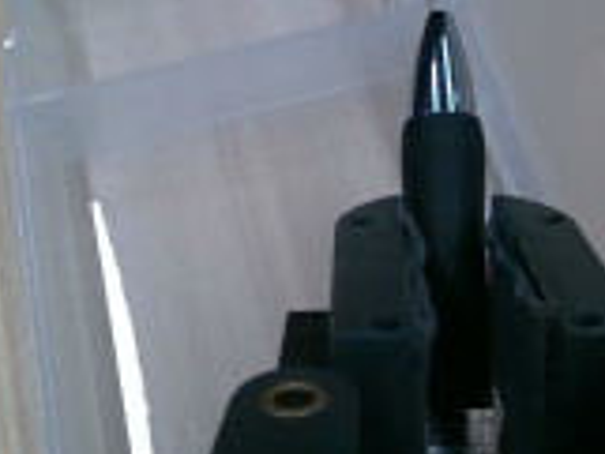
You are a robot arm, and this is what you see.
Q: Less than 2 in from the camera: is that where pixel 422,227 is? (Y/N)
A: N
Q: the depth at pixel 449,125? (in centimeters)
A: Roughly 9.4 cm from the viewpoint.
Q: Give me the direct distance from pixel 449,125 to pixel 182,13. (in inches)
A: I get 3.4 in.
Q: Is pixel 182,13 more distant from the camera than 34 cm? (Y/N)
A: N
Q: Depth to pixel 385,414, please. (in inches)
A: It's about 2.9 in away.
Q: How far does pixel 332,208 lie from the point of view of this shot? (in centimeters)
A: I'd estimate 14.4 cm.
